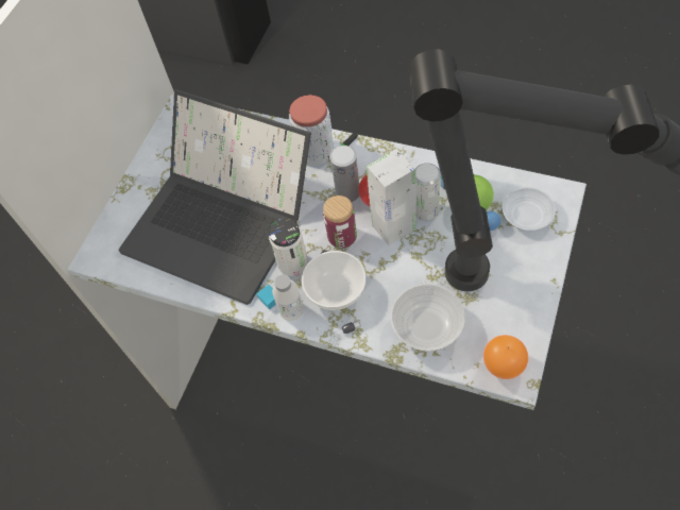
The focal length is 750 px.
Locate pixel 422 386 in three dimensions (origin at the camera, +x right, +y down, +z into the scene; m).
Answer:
(0.248, 0.396, 2.274)

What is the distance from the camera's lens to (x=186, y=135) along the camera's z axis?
5.291ft

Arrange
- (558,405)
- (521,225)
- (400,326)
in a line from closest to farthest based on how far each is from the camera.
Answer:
1. (400,326)
2. (521,225)
3. (558,405)

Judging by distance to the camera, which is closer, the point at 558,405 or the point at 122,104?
the point at 122,104

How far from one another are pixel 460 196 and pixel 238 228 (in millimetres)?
546

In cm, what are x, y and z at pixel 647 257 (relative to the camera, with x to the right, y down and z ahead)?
(99.1, 0.9, 242.9)

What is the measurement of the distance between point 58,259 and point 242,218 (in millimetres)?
384

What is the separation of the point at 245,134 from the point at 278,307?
0.372 metres

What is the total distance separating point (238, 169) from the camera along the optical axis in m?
1.592

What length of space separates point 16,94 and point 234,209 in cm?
48.6

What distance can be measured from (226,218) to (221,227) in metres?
0.025

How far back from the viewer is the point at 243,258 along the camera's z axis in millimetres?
1546

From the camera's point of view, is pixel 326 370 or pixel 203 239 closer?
pixel 203 239

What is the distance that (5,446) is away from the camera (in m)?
2.292

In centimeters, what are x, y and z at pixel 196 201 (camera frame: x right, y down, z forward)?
(-31.1, -11.6, 163.1)

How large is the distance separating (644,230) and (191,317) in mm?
1487

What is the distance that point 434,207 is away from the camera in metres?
1.530

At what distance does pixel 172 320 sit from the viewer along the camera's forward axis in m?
2.131

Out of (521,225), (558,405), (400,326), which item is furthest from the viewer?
(558,405)

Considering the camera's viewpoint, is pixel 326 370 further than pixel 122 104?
Yes

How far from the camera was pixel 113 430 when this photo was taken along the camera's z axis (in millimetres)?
2288

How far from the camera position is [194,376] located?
7.727 ft

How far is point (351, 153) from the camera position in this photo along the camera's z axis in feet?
4.944
